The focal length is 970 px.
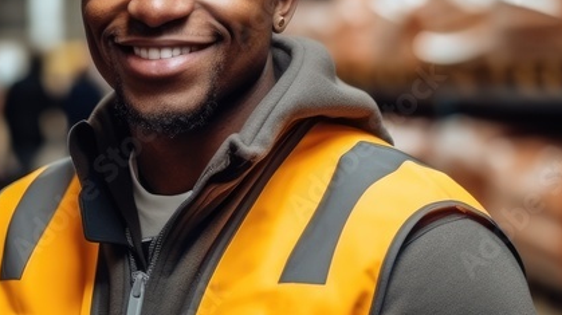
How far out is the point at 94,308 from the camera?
5.44ft

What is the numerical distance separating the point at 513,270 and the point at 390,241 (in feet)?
0.67

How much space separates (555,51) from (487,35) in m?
0.75

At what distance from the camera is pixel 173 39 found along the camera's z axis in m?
1.69

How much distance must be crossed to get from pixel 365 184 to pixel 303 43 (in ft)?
1.16

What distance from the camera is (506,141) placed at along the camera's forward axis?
263 inches

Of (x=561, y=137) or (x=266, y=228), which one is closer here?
(x=266, y=228)

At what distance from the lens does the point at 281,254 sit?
5.11ft

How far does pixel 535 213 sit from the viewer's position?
6073mm

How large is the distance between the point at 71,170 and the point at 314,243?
2.10 ft

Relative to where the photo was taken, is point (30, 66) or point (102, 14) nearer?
point (102, 14)

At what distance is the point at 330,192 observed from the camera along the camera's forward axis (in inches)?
63.5

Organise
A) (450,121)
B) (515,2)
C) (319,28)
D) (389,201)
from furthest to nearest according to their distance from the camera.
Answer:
1. (319,28)
2. (450,121)
3. (515,2)
4. (389,201)

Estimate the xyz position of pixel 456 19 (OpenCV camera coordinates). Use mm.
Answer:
(1242, -983, 6908)

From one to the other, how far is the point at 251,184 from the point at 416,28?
6.12 metres

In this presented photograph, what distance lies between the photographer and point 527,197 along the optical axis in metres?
6.07

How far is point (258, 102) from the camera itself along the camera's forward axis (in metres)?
1.86

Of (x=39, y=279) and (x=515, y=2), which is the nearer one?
(x=39, y=279)

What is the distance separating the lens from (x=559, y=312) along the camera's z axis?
6.13 meters

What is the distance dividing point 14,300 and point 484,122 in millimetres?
6131

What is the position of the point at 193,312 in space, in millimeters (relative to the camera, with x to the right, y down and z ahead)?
(-141, 250, 1565)

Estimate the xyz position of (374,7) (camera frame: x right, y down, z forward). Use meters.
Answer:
(0.79, -1.27, 8.15)

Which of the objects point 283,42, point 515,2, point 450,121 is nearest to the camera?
point 283,42
